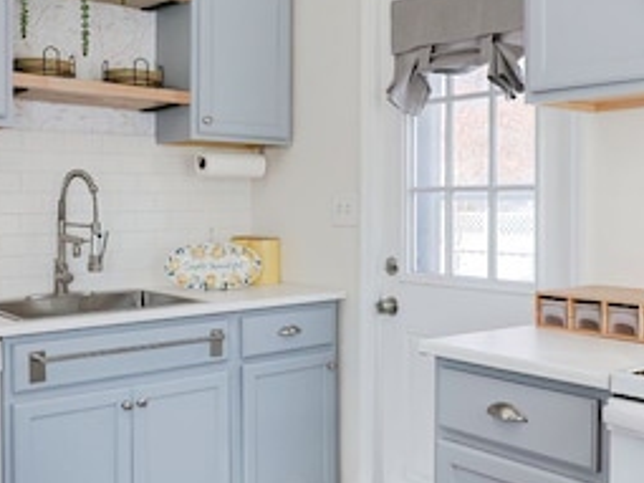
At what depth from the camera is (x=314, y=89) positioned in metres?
3.45

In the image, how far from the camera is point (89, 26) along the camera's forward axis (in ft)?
10.9

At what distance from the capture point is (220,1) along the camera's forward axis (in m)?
3.33

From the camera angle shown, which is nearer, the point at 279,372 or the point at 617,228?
the point at 617,228

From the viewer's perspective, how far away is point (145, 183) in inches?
137

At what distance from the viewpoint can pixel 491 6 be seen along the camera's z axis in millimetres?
2688

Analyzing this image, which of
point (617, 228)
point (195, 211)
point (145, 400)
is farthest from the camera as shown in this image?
point (195, 211)

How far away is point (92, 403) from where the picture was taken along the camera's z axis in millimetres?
2681

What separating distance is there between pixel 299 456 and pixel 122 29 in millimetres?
1871

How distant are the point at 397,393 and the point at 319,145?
3.44ft

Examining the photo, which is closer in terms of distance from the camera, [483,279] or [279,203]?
[483,279]

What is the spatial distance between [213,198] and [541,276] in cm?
164

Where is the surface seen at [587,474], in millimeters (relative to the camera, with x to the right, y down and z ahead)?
(548, 479, 1725)

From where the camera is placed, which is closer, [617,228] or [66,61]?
[617,228]

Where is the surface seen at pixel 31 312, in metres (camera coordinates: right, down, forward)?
(-1.08, 0.26, 3.10)

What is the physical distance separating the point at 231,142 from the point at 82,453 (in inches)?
54.8

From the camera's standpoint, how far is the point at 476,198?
113 inches

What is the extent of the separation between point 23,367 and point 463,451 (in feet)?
4.47

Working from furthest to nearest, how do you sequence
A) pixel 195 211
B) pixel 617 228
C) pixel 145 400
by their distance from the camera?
pixel 195 211, pixel 145 400, pixel 617 228

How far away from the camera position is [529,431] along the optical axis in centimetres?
184

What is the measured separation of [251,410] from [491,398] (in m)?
1.36

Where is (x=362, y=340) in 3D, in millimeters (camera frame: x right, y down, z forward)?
(157, 380, 3227)

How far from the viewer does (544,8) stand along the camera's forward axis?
2141 mm
